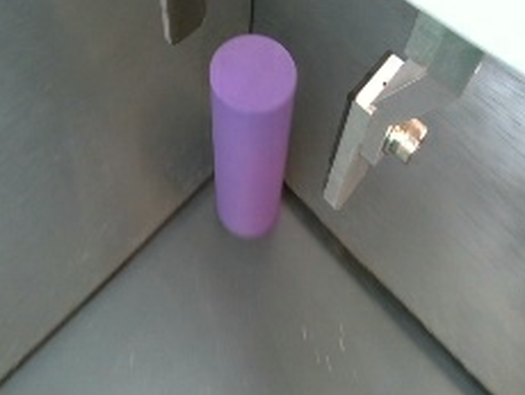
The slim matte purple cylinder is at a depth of 202 mm.
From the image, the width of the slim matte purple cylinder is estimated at 45 mm.
